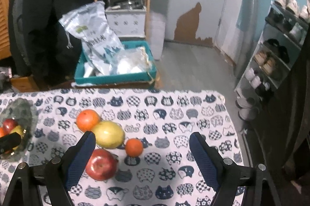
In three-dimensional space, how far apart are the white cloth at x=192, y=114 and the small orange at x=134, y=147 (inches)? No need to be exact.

8 inches

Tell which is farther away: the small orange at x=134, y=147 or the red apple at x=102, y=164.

the small orange

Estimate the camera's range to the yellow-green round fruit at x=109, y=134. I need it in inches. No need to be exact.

11 inches

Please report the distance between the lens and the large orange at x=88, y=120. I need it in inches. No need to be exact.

12 inches

